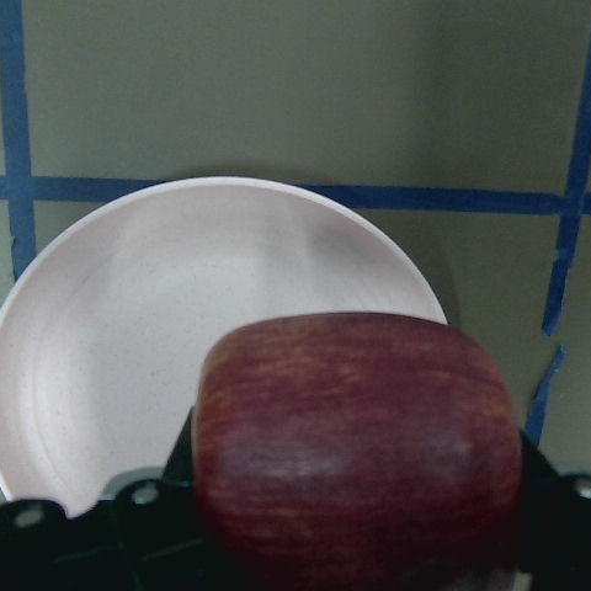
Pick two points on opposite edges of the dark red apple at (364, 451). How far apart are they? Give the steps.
Physical size ≈ 6.6 cm
Endpoints: (195, 451), (520, 451)
Size in the image = 520 − 195 = 325 px
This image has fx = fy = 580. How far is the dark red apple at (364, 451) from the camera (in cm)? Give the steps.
Distance from the camera = focal length × physical size / size in the image = 580 × 6.6 / 325 = 11.8 cm
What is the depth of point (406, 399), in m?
0.12
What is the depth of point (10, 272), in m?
0.24
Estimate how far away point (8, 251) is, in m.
0.24
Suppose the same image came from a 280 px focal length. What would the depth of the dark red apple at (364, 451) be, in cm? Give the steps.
Distance from the camera = focal length × physical size / size in the image = 280 × 6.6 / 325 = 5.7 cm
